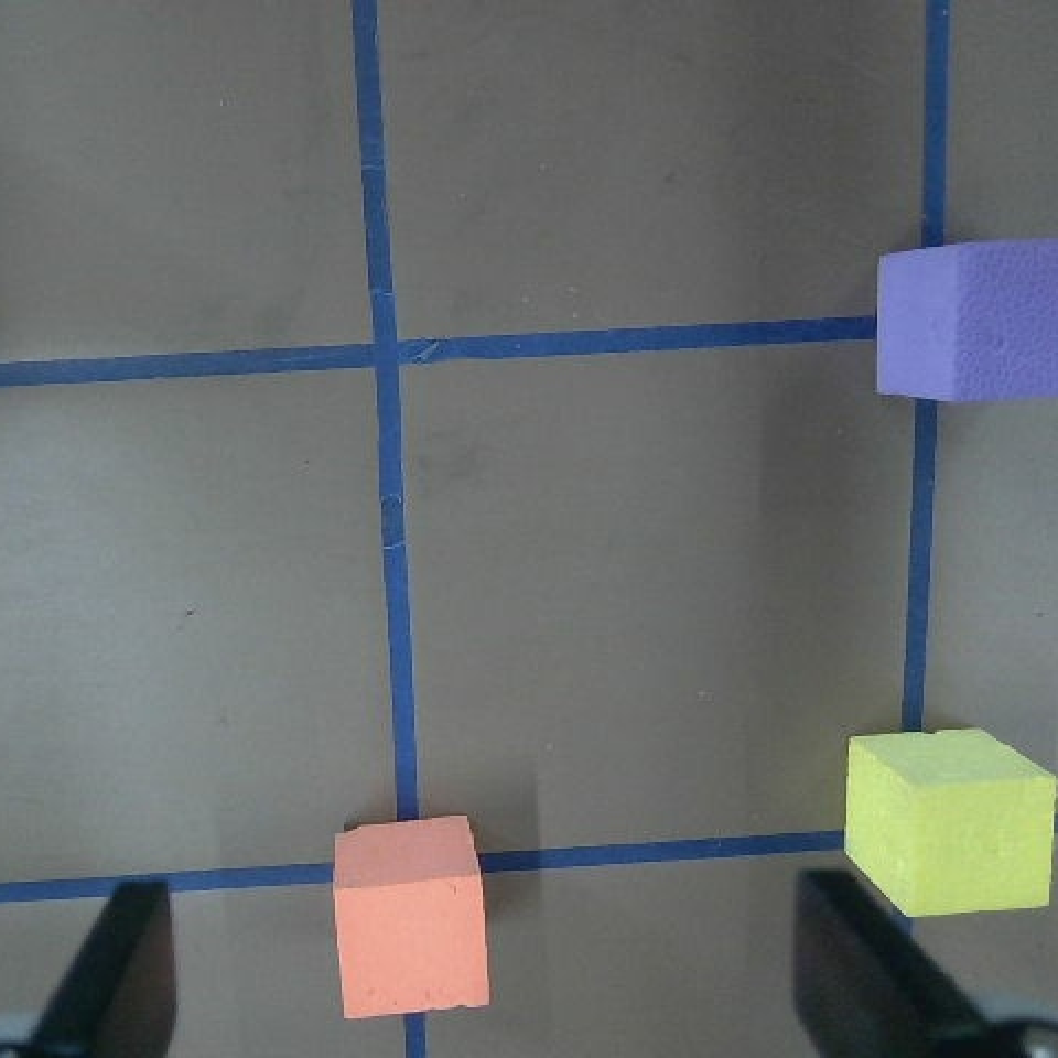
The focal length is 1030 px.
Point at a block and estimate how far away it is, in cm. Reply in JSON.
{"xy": [948, 836], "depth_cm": 42.3}
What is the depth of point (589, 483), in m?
0.45
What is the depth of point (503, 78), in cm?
42.2
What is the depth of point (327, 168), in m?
0.43
